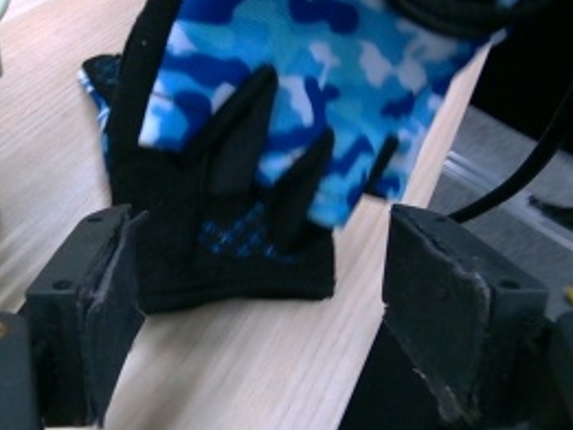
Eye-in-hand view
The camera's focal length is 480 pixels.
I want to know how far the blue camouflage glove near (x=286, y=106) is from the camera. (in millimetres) 109 mm
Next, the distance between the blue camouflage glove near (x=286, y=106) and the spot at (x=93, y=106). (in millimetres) 106 mm
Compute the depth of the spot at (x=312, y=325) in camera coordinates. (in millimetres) 165 mm
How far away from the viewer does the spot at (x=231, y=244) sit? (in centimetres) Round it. 15 cm
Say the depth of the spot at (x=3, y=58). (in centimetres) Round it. 18 cm
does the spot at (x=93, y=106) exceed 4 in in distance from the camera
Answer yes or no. Yes
